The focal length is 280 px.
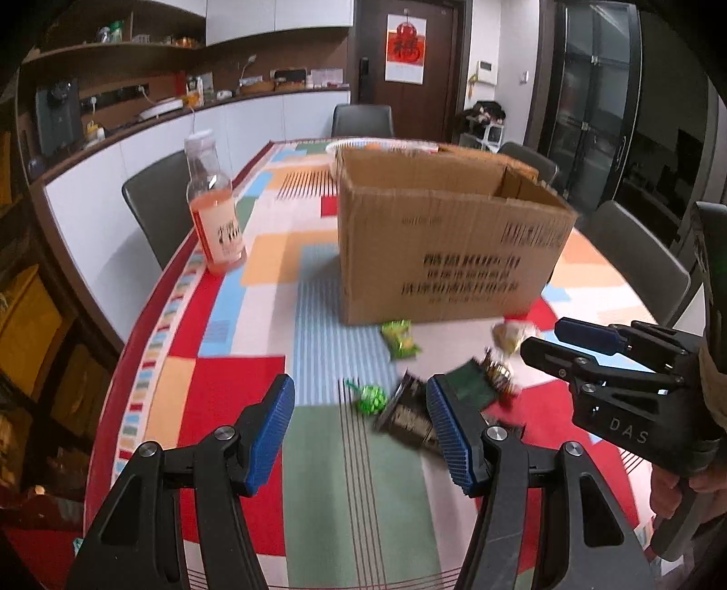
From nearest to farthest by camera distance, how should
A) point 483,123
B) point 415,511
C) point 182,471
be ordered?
1. point 182,471
2. point 415,511
3. point 483,123

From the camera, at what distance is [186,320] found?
29.3cm

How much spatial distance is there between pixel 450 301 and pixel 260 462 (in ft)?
0.81

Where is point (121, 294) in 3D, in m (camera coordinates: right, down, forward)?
(-0.853, -0.051, 0.727)

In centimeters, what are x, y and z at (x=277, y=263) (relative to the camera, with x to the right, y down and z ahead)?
(-11.7, -6.4, 37.7)

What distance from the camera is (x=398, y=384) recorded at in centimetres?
25.1

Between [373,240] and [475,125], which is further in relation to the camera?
[475,125]

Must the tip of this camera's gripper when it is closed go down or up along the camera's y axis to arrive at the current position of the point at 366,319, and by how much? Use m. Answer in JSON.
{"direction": "up", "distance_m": 0.024}

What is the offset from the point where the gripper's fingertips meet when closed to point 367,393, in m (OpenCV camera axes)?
(0.006, 0.034, 0.088)

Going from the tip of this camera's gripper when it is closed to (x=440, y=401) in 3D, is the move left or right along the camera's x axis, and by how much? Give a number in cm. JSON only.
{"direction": "right", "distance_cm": 3.0}

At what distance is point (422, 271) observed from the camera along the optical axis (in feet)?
0.80

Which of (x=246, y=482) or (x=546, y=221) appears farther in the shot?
(x=546, y=221)

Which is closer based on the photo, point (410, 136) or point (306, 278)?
point (306, 278)

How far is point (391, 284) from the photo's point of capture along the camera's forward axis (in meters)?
0.25

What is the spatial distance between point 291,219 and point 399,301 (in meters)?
0.30

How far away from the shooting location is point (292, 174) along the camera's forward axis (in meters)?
0.66

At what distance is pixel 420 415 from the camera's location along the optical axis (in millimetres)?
212

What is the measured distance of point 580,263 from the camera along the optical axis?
1.397 ft

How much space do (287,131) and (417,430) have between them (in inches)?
81.49

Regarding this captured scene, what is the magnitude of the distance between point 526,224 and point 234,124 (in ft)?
6.90

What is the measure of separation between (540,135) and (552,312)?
195.3cm

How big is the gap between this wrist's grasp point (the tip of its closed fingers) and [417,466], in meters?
0.12

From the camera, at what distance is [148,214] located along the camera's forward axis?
56.7 cm

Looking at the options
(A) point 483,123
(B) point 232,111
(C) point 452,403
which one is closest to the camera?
(C) point 452,403

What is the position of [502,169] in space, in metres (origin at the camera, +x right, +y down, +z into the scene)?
(0.193, -0.189, 0.310)

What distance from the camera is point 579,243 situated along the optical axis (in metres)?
0.48

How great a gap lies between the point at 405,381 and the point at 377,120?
5.738 feet
